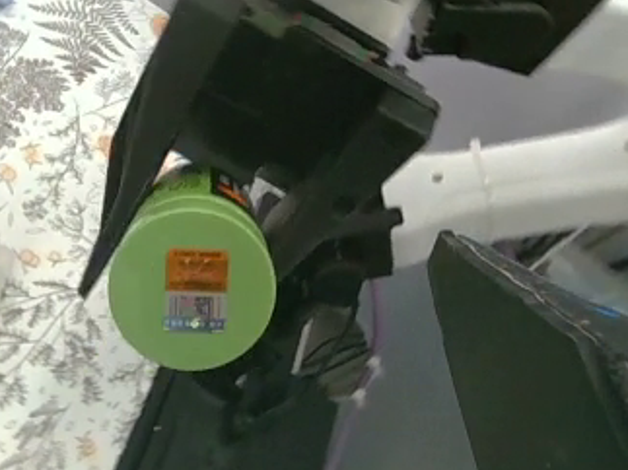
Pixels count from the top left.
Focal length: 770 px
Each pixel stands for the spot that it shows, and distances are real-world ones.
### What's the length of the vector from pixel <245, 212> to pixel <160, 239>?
Approximately 3.3 centimetres.

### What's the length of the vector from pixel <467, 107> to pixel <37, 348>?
Approximately 49.9 centimetres.

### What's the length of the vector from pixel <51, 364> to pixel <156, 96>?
Approximately 27.1 centimetres.

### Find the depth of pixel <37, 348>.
Approximately 47.1 centimetres.

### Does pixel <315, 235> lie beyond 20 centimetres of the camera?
Yes.

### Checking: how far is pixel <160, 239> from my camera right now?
Approximately 21.7 centimetres.

